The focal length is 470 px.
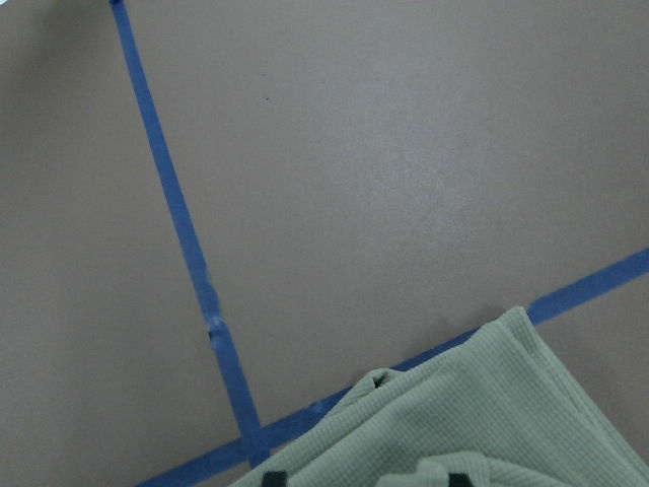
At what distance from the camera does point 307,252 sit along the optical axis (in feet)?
0.79

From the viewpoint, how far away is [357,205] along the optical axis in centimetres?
24.9

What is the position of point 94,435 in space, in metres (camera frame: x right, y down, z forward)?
(-0.107, 0.090, 0.216)

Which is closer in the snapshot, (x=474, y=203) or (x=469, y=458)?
(x=469, y=458)

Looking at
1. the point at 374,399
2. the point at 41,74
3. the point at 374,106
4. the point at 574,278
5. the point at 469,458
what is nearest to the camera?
the point at 469,458

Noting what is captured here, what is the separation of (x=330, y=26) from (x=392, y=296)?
0.641 ft

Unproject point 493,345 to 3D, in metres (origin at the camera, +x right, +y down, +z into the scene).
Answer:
(0.066, 0.041, 0.184)

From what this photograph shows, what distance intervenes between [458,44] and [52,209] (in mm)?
267

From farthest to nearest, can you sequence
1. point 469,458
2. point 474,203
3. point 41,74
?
point 41,74 > point 474,203 > point 469,458

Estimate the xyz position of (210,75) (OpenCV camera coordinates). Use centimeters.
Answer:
(-7.7, -11.1, 31.2)

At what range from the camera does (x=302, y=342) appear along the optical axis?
0.22 metres

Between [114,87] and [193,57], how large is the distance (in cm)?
5.8

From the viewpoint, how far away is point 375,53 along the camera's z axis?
0.30m

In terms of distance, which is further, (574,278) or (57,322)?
(57,322)

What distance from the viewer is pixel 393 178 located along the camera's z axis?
25.3 cm

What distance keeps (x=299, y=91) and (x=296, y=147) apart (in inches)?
1.71

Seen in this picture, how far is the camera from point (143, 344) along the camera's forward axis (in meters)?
0.23

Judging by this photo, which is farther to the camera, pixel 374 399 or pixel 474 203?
pixel 474 203

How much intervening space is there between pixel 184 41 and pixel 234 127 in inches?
3.74

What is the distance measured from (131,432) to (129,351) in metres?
0.04

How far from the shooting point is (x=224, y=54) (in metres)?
0.32

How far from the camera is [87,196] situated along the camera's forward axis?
28.3 cm

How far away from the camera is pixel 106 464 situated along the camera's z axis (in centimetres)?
20.9
